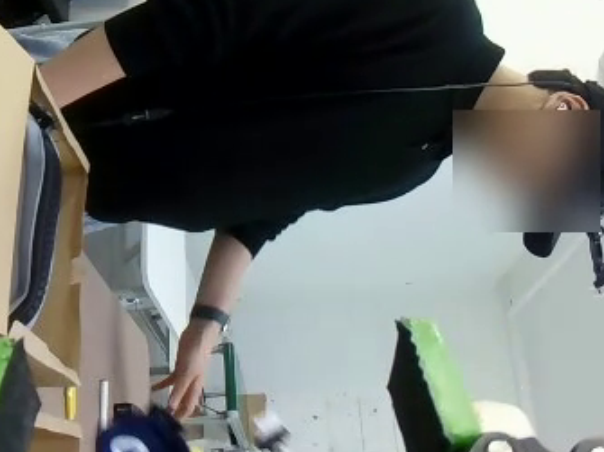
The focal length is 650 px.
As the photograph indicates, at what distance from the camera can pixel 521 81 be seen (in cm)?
89.5

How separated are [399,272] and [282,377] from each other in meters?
0.961

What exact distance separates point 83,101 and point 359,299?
341.3 centimetres

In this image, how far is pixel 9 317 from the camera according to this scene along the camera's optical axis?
1.432 feet

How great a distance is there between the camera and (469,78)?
86.6 centimetres

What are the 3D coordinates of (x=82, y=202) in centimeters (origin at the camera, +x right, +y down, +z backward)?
(-22.6, -2.3, -64.7)

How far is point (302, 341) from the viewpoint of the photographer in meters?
3.927

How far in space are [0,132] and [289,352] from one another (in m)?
3.543

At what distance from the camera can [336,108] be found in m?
0.840

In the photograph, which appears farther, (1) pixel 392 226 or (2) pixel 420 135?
(1) pixel 392 226

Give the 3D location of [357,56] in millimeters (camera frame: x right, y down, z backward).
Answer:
(75, -216, -822)

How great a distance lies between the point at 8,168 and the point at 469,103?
0.644 m

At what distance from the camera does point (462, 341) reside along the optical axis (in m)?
4.084

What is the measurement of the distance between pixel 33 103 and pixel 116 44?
259 millimetres

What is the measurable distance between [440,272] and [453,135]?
3.243m

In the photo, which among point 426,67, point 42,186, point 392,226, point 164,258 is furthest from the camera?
point 392,226

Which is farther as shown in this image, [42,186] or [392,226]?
[392,226]

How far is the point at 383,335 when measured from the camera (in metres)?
3.965

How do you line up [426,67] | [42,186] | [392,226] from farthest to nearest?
[392,226] > [426,67] > [42,186]

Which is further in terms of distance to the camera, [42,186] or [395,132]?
[395,132]

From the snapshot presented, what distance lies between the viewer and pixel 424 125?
877mm

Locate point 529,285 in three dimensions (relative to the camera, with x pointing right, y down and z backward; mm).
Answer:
(1513, 408, -4171)

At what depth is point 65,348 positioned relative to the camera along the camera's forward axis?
591mm
